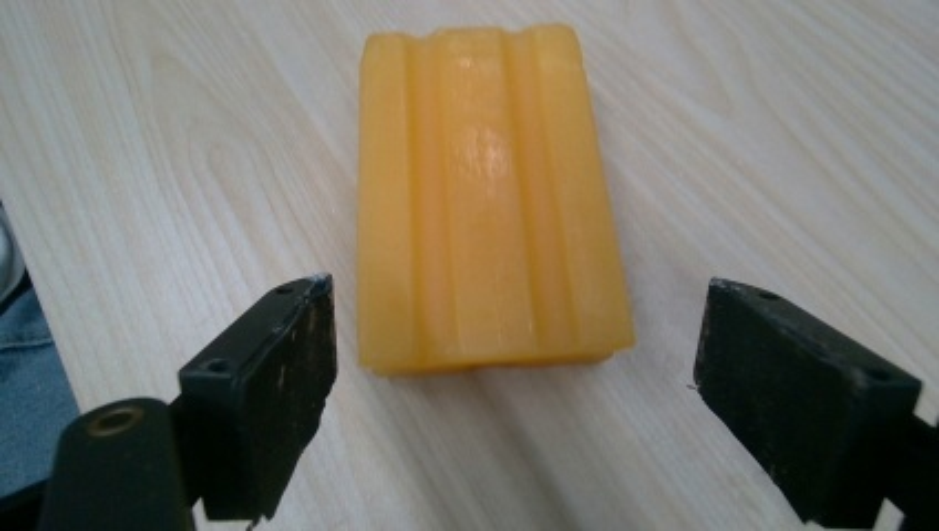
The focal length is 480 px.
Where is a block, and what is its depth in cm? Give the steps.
Location: (488, 200)
Edges: (358, 206), (608, 192)
Size in the image = √((608 - 358)² + (206 - 192)²) = 250 px
True size ≈ 7.1 cm
Distance = focal length × true size / size in the image = 480 × 7.1 / 250 = 13.6 cm
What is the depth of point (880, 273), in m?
0.155
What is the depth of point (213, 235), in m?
0.166
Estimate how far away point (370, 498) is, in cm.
14.0
